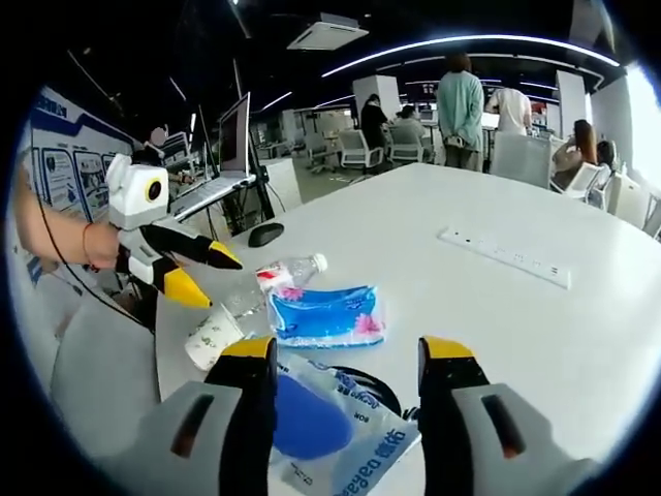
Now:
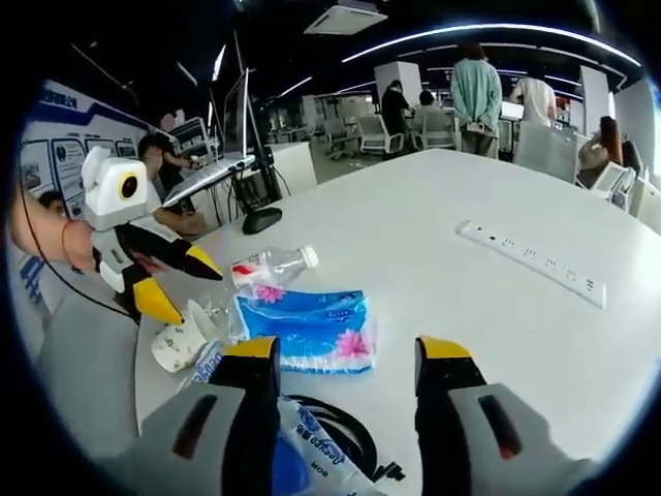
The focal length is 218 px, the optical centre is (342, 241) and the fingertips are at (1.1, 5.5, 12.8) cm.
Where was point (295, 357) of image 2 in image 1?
[321, 337]
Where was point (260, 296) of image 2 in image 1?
[285, 295]
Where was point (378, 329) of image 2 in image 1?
[386, 311]
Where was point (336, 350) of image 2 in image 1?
[354, 329]
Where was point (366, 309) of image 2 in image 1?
[375, 296]
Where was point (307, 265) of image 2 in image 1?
[318, 269]
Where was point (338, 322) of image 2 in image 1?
[353, 309]
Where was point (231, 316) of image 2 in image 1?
[269, 310]
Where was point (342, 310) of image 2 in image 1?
[357, 297]
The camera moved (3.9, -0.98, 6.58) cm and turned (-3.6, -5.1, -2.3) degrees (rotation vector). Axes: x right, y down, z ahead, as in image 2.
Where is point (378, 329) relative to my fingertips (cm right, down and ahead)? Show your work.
Same point in image 1: (386, 311)
Lens distortion: small
With the camera's turn undone = (386, 311) rotated by (3.6, 5.1, 2.3) degrees = (403, 300)
Disparity in y = 300 − 329 = -29 px
Pixels from centre = 300 − 241 = 59 px
Depth = (focal length × move down − pixels from centre × move ahead) / disparity = (218 × (-0.98) − 59 × 6.58) / (-29) = (-213.64 − 388.22) / (-29) = -601.86 / (-29) = 20.8 cm
Right of the camera ≈ 3.7 cm
Down from the camera ≈ 8.9 cm
Offset = (right, down, depth) − fingertips = (3.7, 8.9, 20.8) − (1.1, 5.5, 12.8) = (2.6, 3.4, 8.0) cm
Is that point where the fingertips would close? no
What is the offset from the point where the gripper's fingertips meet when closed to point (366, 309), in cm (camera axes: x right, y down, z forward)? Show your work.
Same point in image 1: (375, 296)
Lens distortion: small
With the camera's turn undone = (375, 296) rotated by (3.6, 5.1, 2.3) degrees = (393, 284)
Disparity in x = 393 − 366 = 27 px
Pixels from centre = 393 − 342 = 51 px
Depth = (focal length × move right − pixels from centre × move ahead) / disparity = (218 × 3.9 − 51 × 6.58) / 27 = (850.2 − 335.58) / 27 = 514.62 / 27 = 19.1 cm
Right of the camera ≈ 2.1 cm
Down from the camera ≈ 6.1 cm
Offset = (right, down, depth) − fingertips = (2.1, 6.1, 19.1) − (1.1, 5.5, 12.8) = (1.0, 0.6, 6.3) cm
Is that point where the fingertips would close? no
